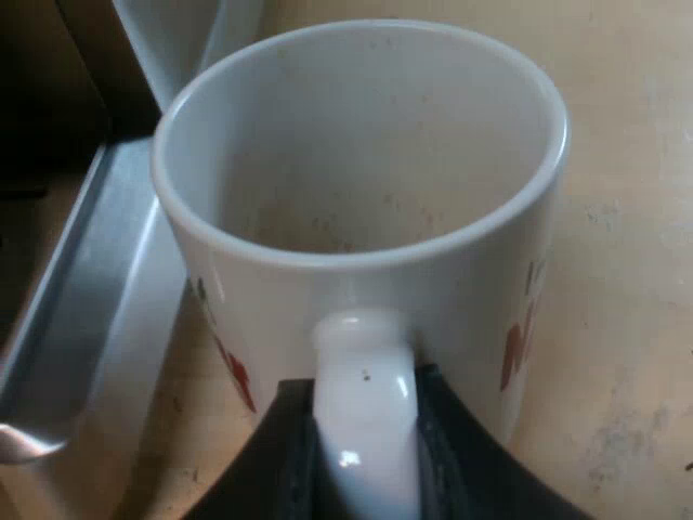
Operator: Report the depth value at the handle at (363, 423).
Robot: The depth is 9.4 centimeters.
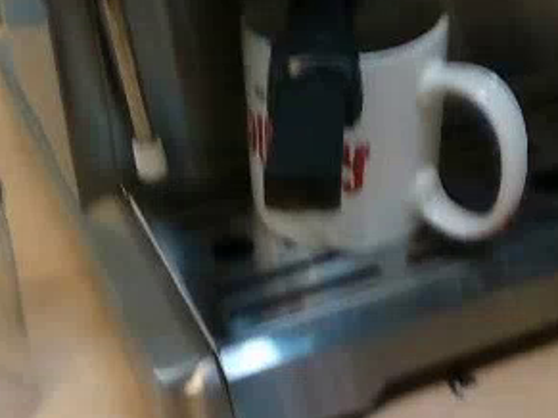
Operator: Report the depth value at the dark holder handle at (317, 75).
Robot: The depth is 32.8 centimeters.
